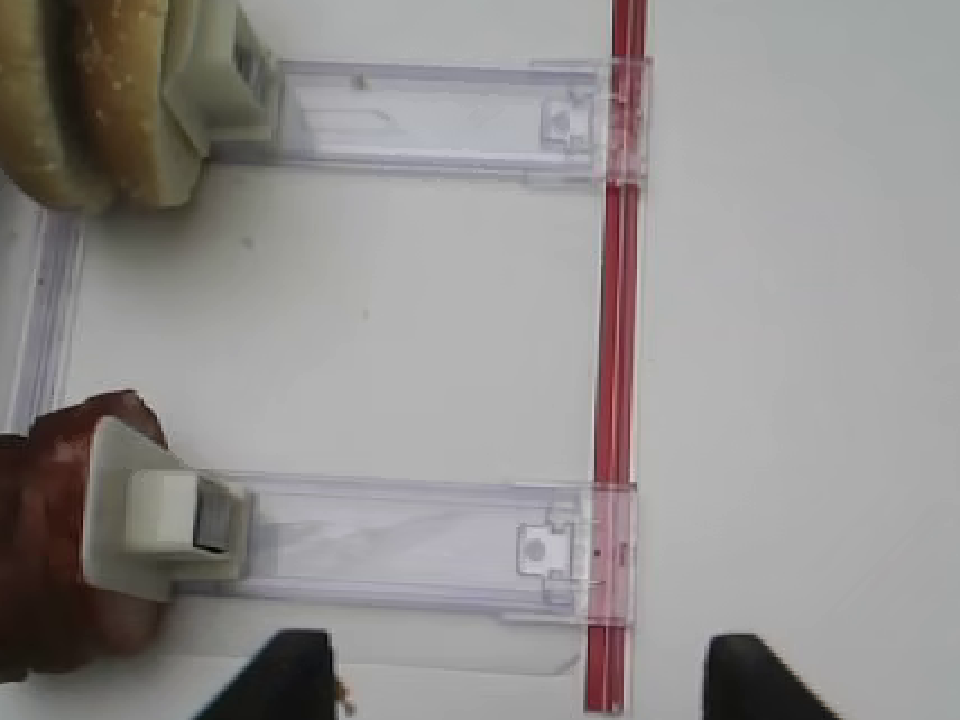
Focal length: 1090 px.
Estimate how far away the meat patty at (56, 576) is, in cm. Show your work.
Physical size ≈ 6.0 cm
Edge pixels: (55, 670), (58, 410)
Size in the image = √((58 - 55)² + (670 - 410)²) = 260 px
Distance from the camera = focal length · physical size / size in the image = 1090 · 6.0 / 260 = 25.2 cm
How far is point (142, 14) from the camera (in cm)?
25.0
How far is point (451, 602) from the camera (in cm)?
29.6
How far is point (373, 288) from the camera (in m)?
0.319
